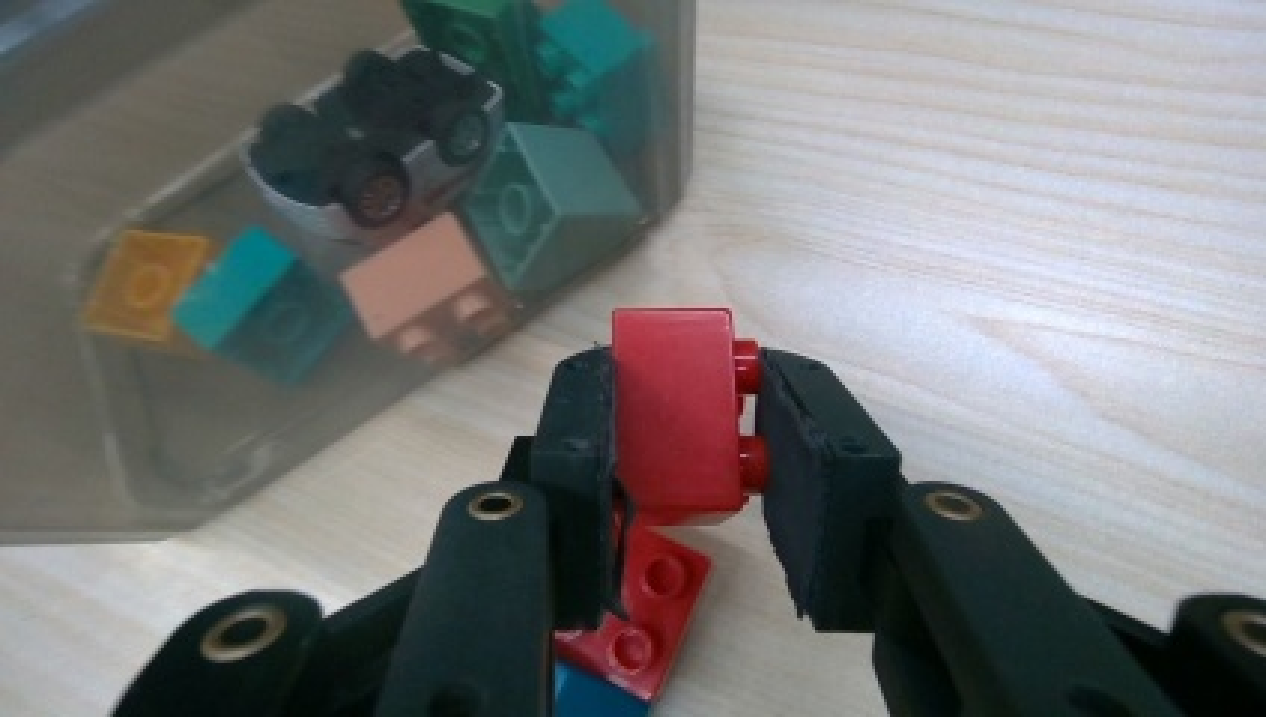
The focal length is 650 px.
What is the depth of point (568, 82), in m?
0.122
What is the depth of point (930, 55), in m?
0.198
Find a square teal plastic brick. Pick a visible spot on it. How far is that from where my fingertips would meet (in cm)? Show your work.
Where the fingertips would meet: at (682, 408), depth ≈ 11.2 cm
Square teal plastic brick: at (550, 213), depth ≈ 15.3 cm
Ahead = object depth - fingertip depth = 15.3 - 11.2 = 4.1 cm
Right of the fingertips ≈ -2.8 cm
Down from the fingertips ≈ -4.3 cm
Distance = sqrt(ahead^2 + right^2 + down^2) = sqrt(4.1^2 + (-2.8)^2 + (-4.3)^2) = 6.6 cm
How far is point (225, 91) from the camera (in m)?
0.082
